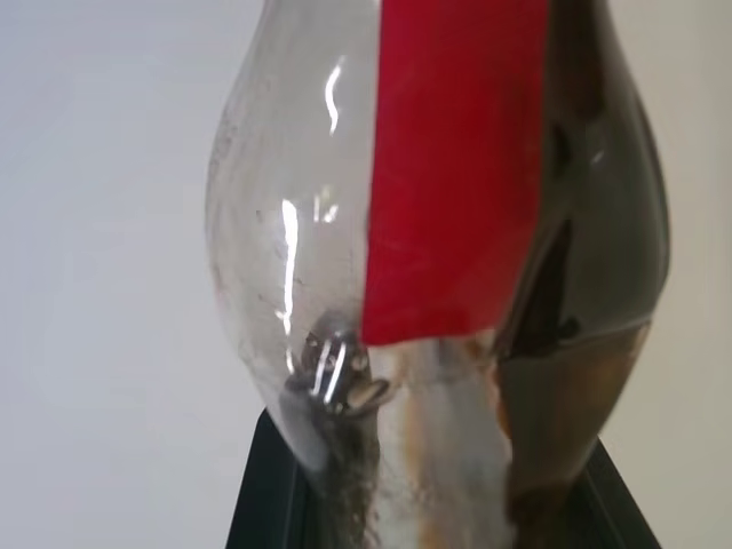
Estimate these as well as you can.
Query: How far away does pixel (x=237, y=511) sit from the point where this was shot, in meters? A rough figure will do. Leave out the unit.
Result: 0.07
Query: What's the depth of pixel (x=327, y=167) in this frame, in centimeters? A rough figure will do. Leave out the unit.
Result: 18
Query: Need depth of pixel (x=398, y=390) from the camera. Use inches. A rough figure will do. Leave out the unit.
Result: 3
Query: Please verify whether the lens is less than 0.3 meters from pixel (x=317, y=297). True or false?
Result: true
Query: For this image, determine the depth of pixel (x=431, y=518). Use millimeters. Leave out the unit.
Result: 87
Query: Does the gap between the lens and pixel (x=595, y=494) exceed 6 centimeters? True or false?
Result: true
